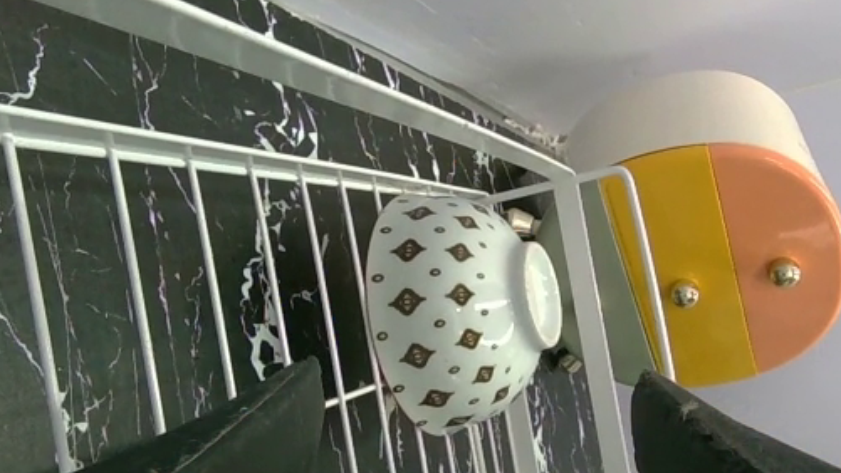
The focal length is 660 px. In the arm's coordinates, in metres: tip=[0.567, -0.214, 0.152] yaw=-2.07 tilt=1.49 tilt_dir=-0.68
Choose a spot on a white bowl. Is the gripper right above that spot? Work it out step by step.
White bowl: at (462, 294)
Spot straight below the gripper: (81, 445)
Gap right in the image ≈ 0.081 m
Gap up in the image ≈ 0.074 m
Image right, in the arm's axes = (cos(yaw), sin(yaw)) = (cos(-2.07), sin(-2.07)) = (-0.479, -0.878)
Image up, in the arm's axes = (-sin(yaw), cos(yaw)) = (0.878, -0.479)
Move = gap right · image right + gap up · image up = 0.081 · (-0.479, -0.878) + 0.074 · (0.878, -0.479) = (0.026, -0.107) m
Target = tip + move = (0.567, -0.214) + (0.026, -0.107) = (0.593, -0.321) m
Distance to move = √(0.026² + (-0.107)²) = 0.110 m
Lined up (within 0.02 m)? 0.110 ≥ 0.02, so no
